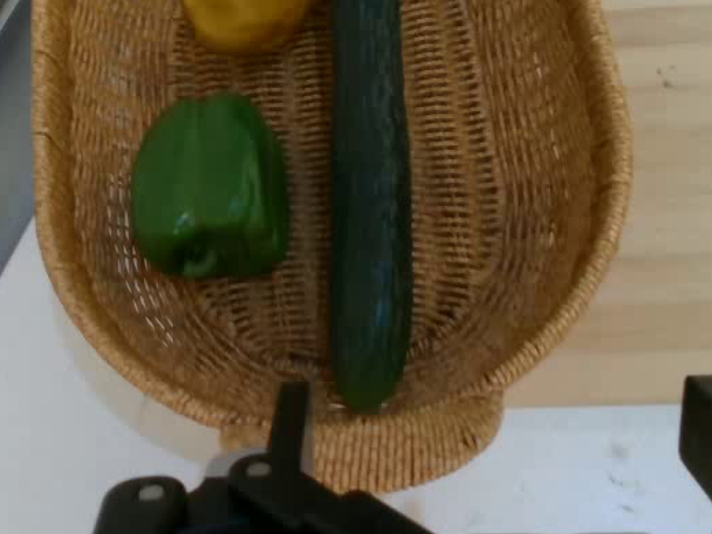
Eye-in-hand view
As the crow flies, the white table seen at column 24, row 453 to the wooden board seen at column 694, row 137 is 14.9 inches.
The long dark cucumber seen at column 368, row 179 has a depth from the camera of 15.2 inches.
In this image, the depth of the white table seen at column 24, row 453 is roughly 16.5 inches.
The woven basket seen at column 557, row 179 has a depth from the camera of 16.1 inches.
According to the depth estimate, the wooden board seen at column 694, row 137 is 17.1 inches from the camera.
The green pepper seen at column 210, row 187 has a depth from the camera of 14.8 inches.
